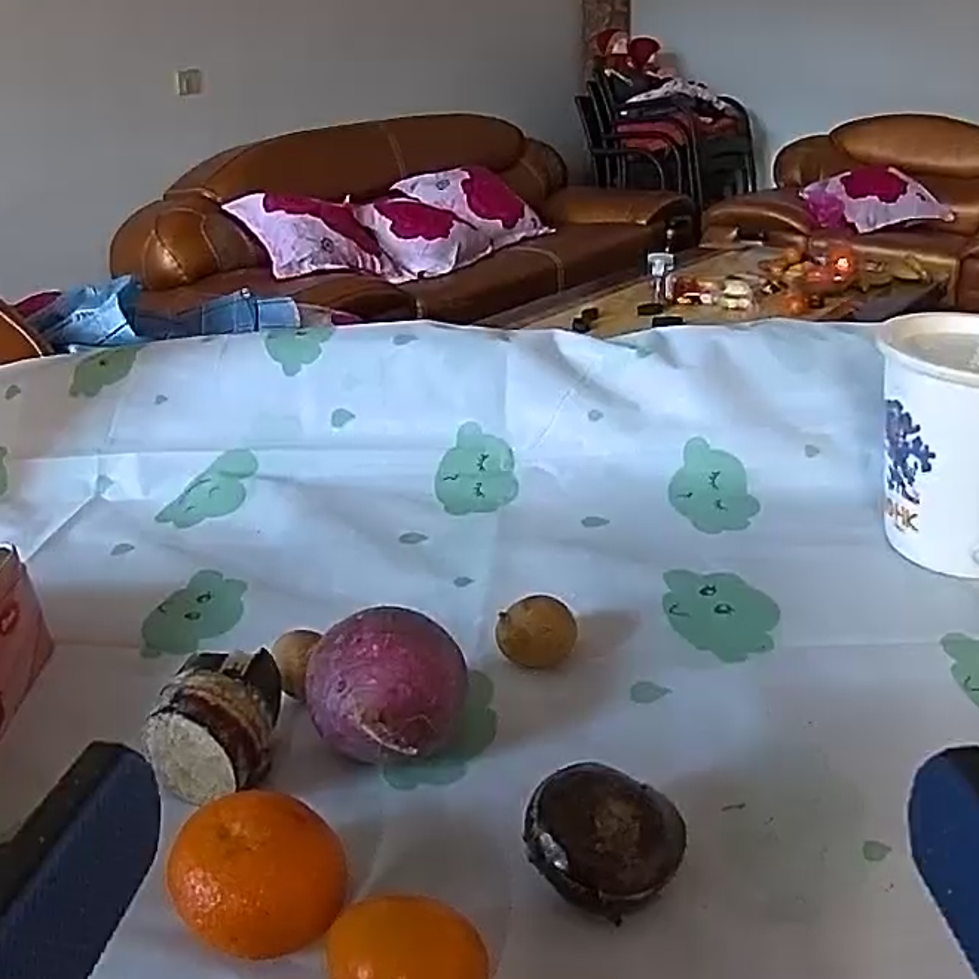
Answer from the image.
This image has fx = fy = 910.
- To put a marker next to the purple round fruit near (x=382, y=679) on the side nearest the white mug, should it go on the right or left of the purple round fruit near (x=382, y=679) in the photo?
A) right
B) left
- A
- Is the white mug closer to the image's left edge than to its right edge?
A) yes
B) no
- B
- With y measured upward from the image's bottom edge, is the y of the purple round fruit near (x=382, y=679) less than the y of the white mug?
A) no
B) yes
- B
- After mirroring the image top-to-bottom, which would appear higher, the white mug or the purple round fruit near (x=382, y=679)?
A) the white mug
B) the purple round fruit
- B
